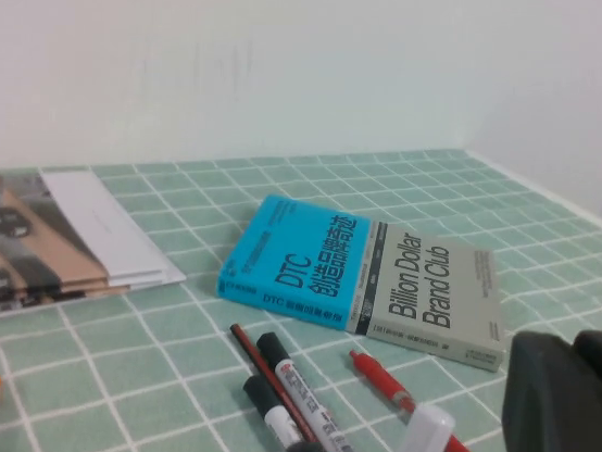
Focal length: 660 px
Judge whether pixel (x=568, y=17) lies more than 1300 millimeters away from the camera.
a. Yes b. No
b.

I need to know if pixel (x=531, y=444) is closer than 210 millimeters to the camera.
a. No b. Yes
b.

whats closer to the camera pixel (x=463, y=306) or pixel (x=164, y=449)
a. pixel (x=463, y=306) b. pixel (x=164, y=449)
b.

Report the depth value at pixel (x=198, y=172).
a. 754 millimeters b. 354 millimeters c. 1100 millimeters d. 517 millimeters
a.

